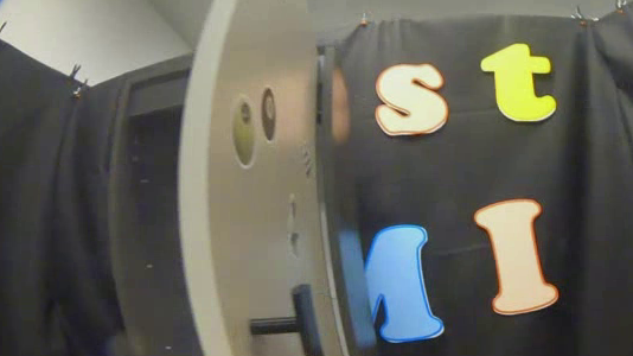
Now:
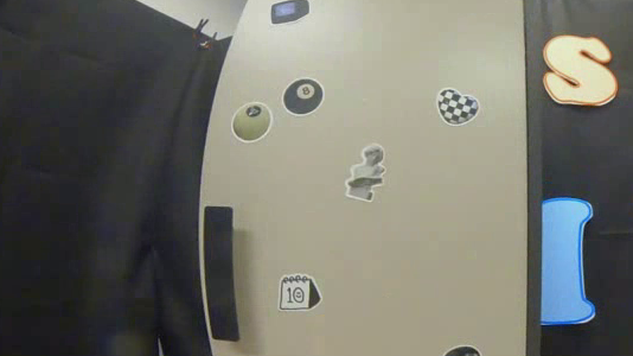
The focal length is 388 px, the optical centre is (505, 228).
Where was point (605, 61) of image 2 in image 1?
[436, 87]
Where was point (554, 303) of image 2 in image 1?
[402, 322]
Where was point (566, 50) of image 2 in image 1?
[398, 80]
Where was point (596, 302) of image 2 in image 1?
[443, 317]
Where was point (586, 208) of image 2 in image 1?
[420, 232]
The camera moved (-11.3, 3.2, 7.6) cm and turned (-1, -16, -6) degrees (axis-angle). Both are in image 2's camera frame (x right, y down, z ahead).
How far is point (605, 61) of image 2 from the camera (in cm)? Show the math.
Match in image 1: (436, 87)
Lens distortion: too large to triangulate
Depth ≈ 81.7 cm
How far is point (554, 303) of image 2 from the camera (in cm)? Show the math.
Match in image 1: (402, 322)
Lens distortion: too large to triangulate
Depth ≈ 76.9 cm
